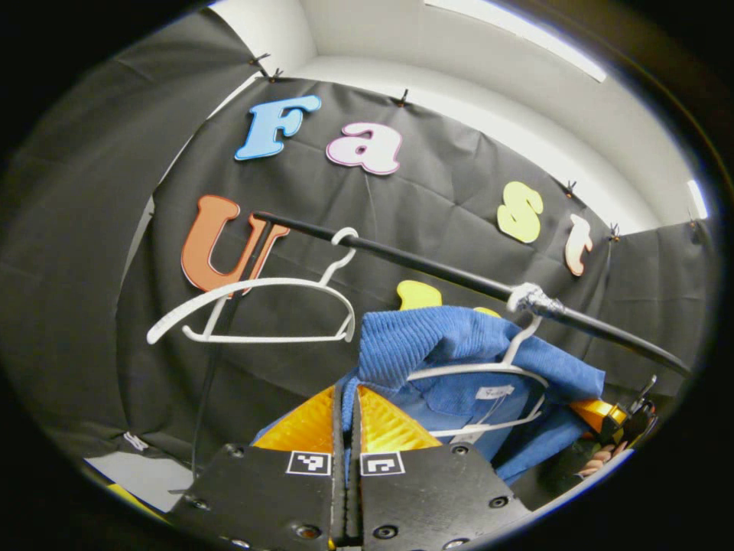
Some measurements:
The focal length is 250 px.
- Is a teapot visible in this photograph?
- No, none is visible.
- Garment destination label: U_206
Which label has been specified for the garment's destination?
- The specified destination label is U_206.
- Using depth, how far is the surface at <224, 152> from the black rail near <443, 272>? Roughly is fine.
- 685 mm.
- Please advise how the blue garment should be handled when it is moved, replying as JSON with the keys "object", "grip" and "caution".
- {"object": "blue garment", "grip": "hold the fabric gently but securely", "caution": "avoid pulling sharply, as the fabric may snag or stretch"}
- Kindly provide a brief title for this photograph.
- Gripper at a Clothes Rail
